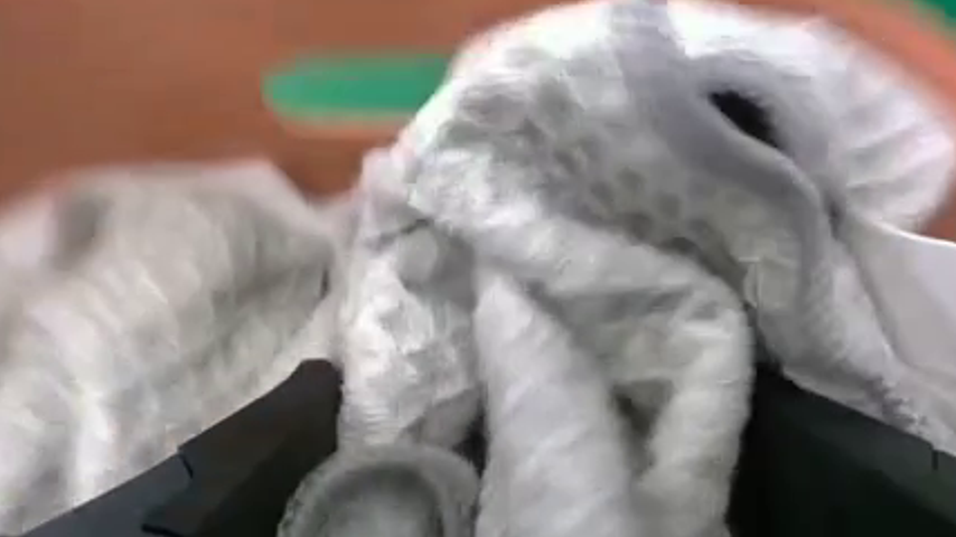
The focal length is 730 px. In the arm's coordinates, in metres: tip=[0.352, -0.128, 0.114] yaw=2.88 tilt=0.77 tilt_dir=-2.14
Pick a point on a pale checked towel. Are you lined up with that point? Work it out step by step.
Pale checked towel: pixel (565, 287)
Going straight down, the gripper lands at: (525, 397)
Error right in the picture ≈ -0.006 m (as if seen from straight overhead; perspective puts the point's pixel right of the landing spot)
Error up in the picture ≈ 0.007 m
Picture right, in the arm's axes = (cos(yaw), sin(yaw)) = (cos(2.88), sin(2.88)) = (-0.966, 0.259)
Picture up, in the arm's axes = (-sin(yaw), cos(yaw)) = (-0.259, -0.966)
Move = error right * picture right + error up * picture up = -0.006 * (-0.966, 0.259) + 0.007 * (-0.259, -0.966) = (0.004, -0.008) m
New position = tip + move = (0.352, -0.128) + (0.004, -0.008) = (0.356, -0.136) m
Length of the move = sqrt(0.004^2 + (-0.008)^2) = 0.009 m
Lined up (within 0.02 m)? 0.009 < 0.02, so yes
